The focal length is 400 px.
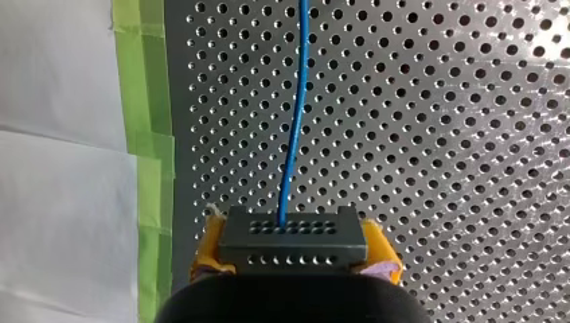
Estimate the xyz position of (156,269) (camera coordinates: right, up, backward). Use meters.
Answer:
(-0.150, -0.112, -0.468)

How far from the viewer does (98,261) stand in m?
0.487

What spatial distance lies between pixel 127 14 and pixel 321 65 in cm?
18.4

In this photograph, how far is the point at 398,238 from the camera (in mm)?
401

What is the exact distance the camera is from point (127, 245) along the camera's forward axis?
46.6 centimetres

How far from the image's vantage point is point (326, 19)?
0.341m

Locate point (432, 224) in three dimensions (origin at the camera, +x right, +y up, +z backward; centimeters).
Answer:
(13.8, -4.9, -38.6)

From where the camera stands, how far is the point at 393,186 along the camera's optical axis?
14.97 inches

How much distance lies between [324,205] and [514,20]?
0.221 metres

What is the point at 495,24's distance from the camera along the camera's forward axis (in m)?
0.320

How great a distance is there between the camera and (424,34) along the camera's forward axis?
333 mm

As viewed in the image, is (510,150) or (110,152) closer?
(510,150)

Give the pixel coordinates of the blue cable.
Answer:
(293, 135)

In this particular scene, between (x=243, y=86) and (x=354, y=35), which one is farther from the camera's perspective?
(x=243, y=86)

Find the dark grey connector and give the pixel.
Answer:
(292, 248)

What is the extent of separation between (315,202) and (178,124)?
0.156m

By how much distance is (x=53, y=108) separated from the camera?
1.384ft

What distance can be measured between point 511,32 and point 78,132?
16.27 inches

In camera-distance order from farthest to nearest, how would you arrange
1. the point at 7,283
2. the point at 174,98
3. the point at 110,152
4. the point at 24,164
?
1. the point at 7,283
2. the point at 24,164
3. the point at 110,152
4. the point at 174,98
